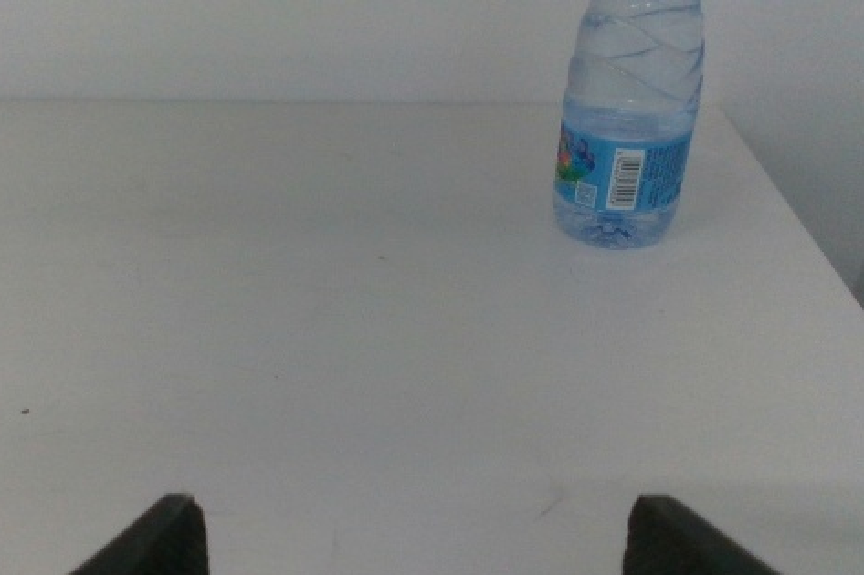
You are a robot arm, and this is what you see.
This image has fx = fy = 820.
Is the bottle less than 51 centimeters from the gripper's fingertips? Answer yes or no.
Yes.

